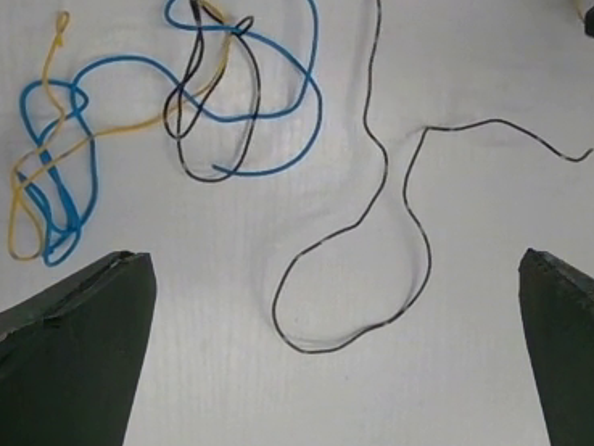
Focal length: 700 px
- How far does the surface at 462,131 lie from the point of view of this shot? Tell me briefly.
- 33.7 cm, roughly.
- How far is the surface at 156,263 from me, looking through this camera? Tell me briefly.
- Roughly 30.2 cm from the viewpoint.
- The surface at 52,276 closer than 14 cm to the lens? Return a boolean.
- False
